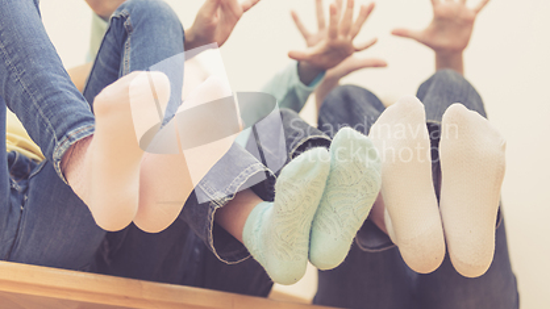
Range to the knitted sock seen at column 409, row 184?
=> Around 80.8 centimetres
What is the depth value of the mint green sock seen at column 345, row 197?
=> Around 73.9 centimetres
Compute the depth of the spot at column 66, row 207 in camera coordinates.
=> Around 86.2 centimetres
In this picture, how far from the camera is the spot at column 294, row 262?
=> Around 74.4 centimetres
